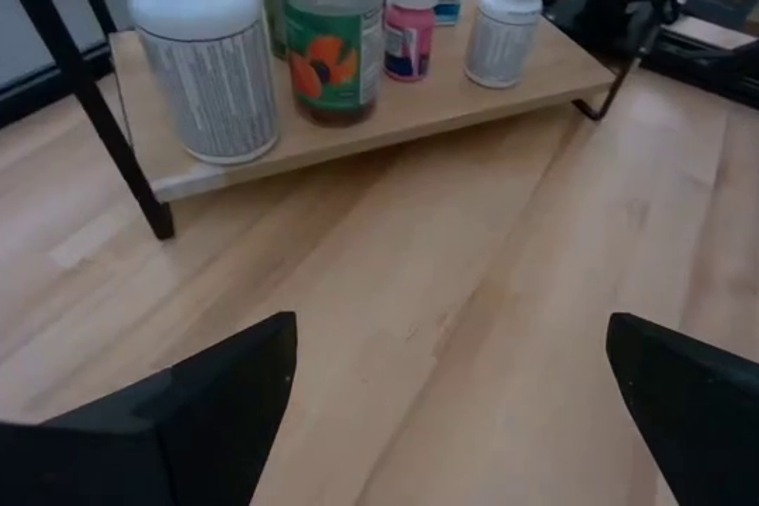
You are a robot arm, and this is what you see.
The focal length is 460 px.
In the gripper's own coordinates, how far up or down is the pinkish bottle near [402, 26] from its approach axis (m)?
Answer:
up by 0.102
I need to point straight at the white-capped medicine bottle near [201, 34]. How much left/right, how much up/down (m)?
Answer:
left by 0.120, then up by 0.083
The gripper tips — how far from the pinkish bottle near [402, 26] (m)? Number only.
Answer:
0.298
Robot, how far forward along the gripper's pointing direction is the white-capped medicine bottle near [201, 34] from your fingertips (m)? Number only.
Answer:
0.155
